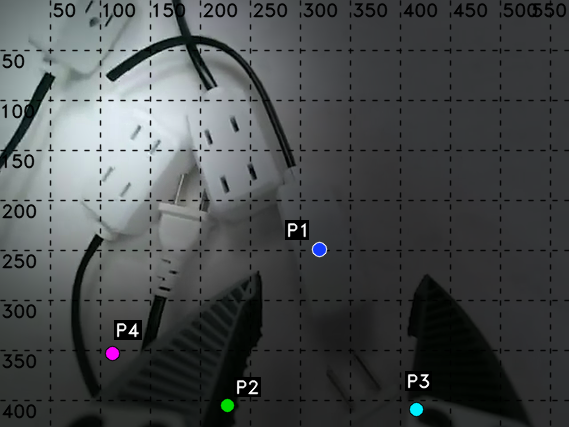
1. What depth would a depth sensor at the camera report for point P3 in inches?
3.0 inches.
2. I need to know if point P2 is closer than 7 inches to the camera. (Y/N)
Y.
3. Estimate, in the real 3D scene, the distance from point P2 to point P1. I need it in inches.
2.5 inches.
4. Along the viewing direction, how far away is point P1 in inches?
5.5 inches.
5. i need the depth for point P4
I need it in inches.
6.6 inches.
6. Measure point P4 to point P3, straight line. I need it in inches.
5.2 inches.
